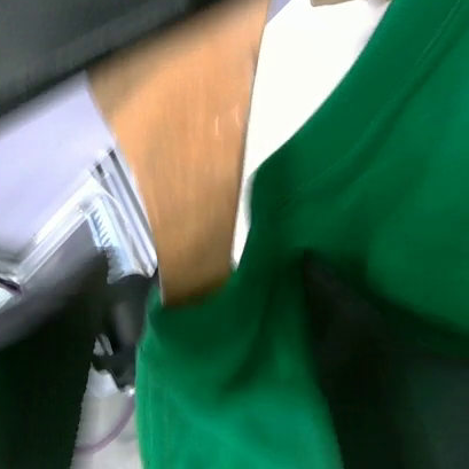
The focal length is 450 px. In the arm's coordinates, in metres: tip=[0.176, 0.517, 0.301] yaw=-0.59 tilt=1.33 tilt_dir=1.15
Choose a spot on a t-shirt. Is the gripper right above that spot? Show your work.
T-shirt: at (425, 178)
Going straight down, the gripper lands at: (202, 258)
Offset right in the image: about 0.070 m
Offset up in the image: about 0.010 m
Image right, in the arm's axes = (cos(yaw), sin(yaw)) = (cos(-0.59), sin(-0.59)) = (0.831, -0.556)
Image up, in the arm's axes = (-sin(yaw), cos(yaw)) = (0.556, 0.831)
Move = offset right * image right + offset up * image up = 0.070 * (0.831, -0.556) + 0.010 * (0.556, 0.831) = (0.064, -0.031) m
Target = tip + move = (0.176, 0.517) + (0.064, -0.031) = (0.240, 0.486) m
Length of the move = sqrt(0.064^2 + (-0.031)^2) = 0.071 m
Lined up (within 0.02 m)? 0.071 >= 0.02, so no
